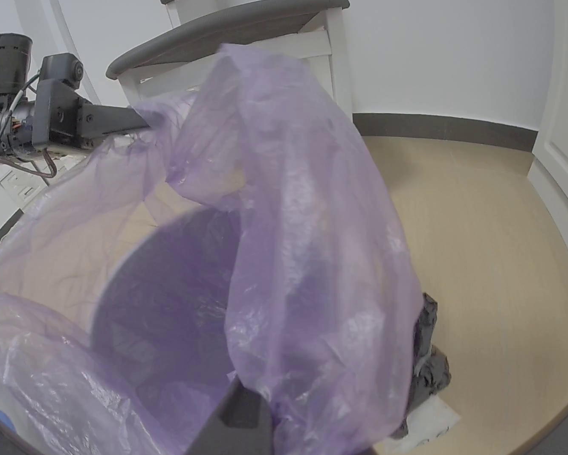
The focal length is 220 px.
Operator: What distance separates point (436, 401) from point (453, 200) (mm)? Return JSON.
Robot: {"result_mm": 476}
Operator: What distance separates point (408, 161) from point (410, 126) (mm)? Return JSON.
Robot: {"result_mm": 199}
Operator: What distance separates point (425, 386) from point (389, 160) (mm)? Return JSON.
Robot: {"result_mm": 660}
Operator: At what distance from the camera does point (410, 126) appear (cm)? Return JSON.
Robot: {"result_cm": 72}
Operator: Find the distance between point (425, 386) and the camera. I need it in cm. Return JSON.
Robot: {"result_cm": 15}
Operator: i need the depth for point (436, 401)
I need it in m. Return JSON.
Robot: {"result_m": 0.19}
